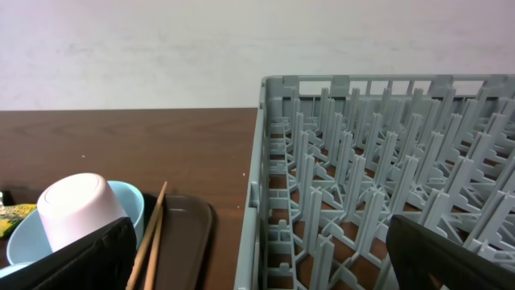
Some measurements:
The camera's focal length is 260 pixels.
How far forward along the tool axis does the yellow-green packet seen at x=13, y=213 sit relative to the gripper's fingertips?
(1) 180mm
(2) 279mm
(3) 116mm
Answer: (1) 180mm
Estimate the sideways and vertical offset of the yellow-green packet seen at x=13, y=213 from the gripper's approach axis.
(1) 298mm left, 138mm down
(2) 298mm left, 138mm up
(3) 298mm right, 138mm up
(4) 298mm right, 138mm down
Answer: (1) 298mm left, 138mm down
